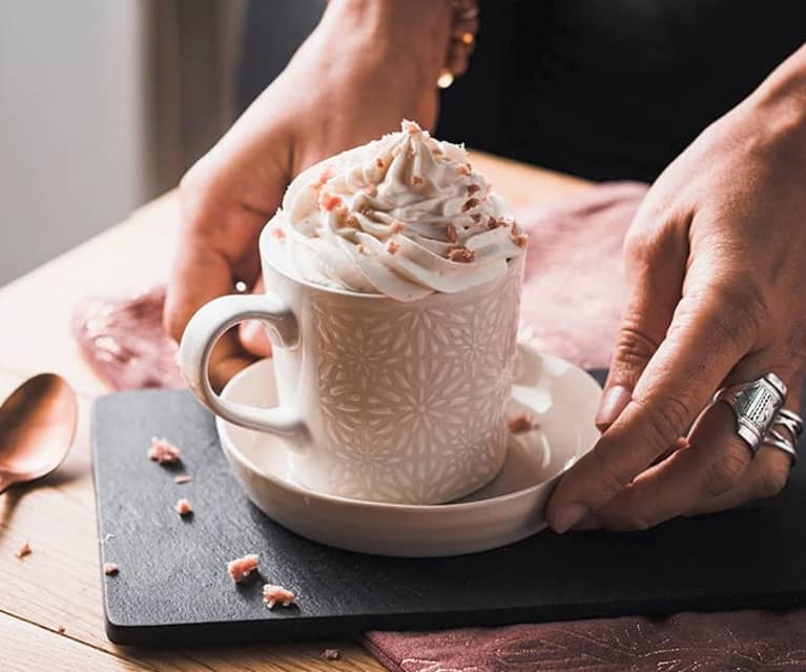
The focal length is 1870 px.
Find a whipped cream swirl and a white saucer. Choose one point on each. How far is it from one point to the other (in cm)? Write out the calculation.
Whipped cream swirl: at (397, 220), depth: about 61.0 cm
White saucer: at (437, 522), depth: about 62.3 cm
Difference in the image plane: about 10.0 cm
Depth difference = 62.3 - 61.0 = 1.3 cm
Total distance = sqrt(difference in the image plane^2 + depth difference^2) = sqrt(10.0^2 + 1.3^2) = 10.1 cm
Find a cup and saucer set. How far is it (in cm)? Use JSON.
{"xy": [394, 415], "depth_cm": 62.5}
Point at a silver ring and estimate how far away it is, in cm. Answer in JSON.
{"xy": [755, 407], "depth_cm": 66.3}
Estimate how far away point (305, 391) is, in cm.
63.7
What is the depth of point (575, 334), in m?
0.810
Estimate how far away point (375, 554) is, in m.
0.634
